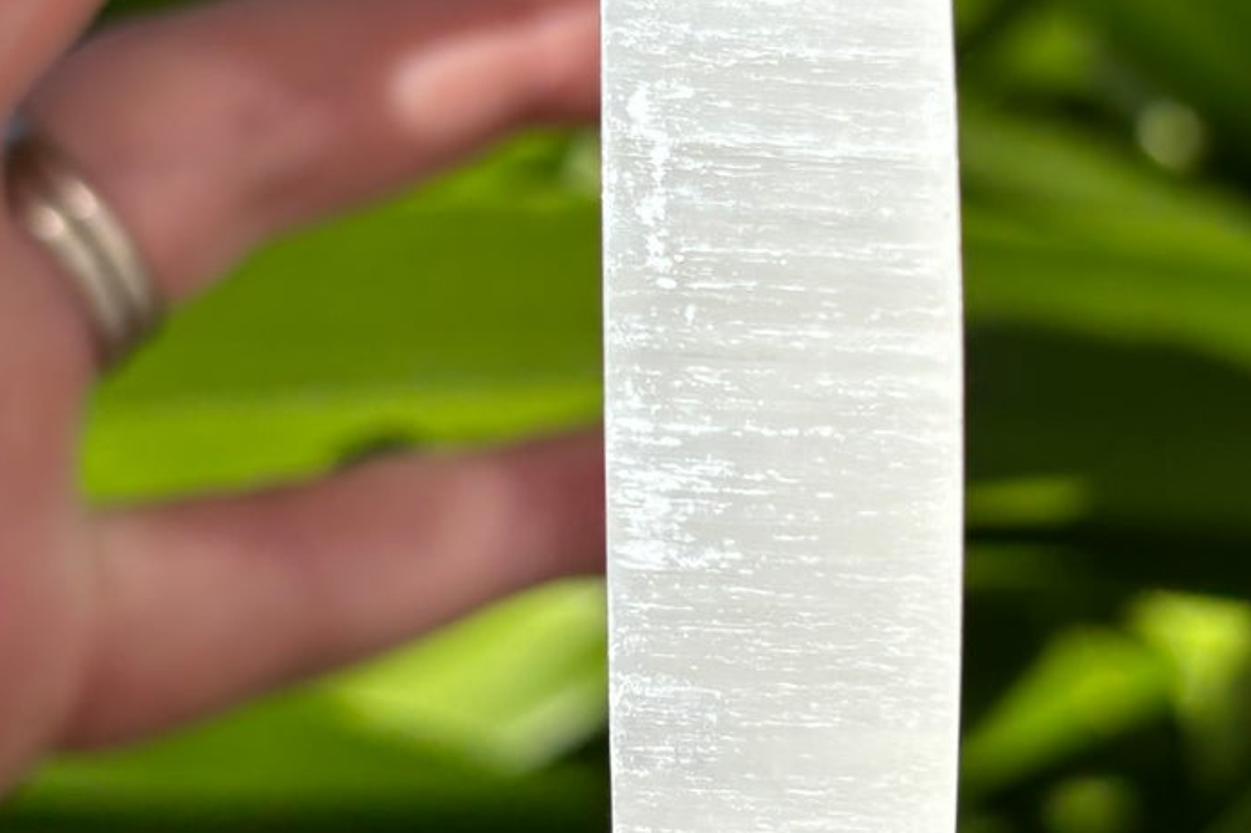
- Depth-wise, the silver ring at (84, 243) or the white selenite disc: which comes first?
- the white selenite disc
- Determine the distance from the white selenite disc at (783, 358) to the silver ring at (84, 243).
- 11.0 cm
